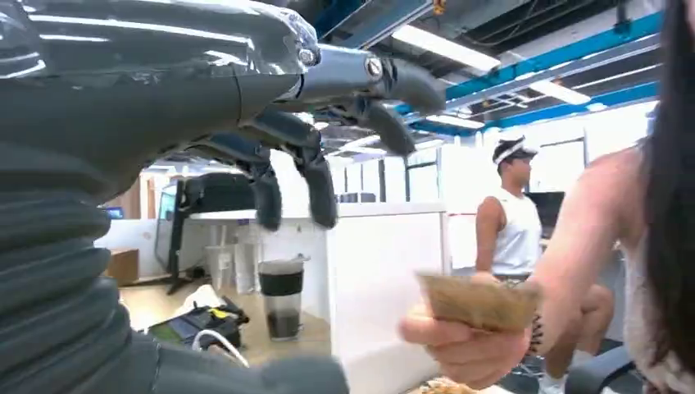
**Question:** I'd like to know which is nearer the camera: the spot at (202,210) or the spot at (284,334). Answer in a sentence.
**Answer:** Depth-wise, of the spot at (202,210) and the spot at (284,334), the nearer is the spot at (284,334).

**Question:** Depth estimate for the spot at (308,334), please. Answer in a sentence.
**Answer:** The scene depth at the spot at (308,334) is 26.2 in.

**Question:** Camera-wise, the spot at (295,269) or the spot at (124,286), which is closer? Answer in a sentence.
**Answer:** Of the two, the spot at (295,269) and the spot at (124,286), the one nearest the camera is the spot at (295,269).

